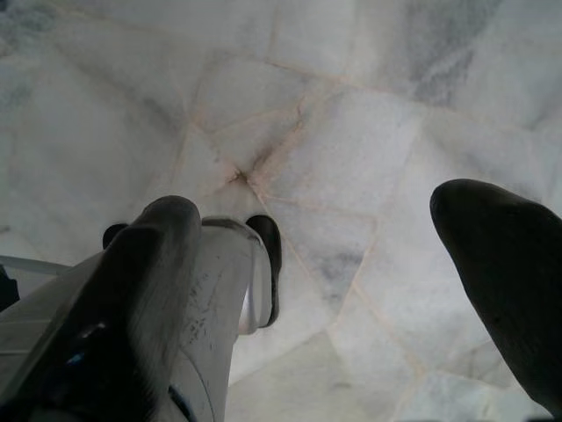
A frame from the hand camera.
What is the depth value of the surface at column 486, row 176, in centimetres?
63.0 centimetres
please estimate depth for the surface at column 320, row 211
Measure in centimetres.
63.3 centimetres
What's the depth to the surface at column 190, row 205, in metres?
0.097 metres
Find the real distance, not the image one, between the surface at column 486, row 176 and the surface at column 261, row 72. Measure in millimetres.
446 millimetres
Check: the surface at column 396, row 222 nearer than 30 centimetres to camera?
no
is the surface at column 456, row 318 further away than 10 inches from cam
yes
